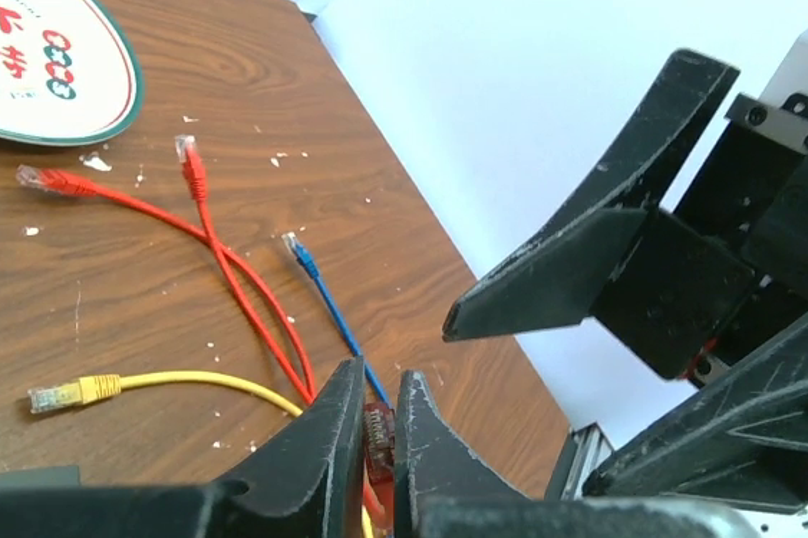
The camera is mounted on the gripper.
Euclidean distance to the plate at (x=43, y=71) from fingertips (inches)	14.4
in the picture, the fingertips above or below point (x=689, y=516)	above
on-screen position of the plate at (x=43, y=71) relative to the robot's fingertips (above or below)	above
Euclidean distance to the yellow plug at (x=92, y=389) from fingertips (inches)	8.1
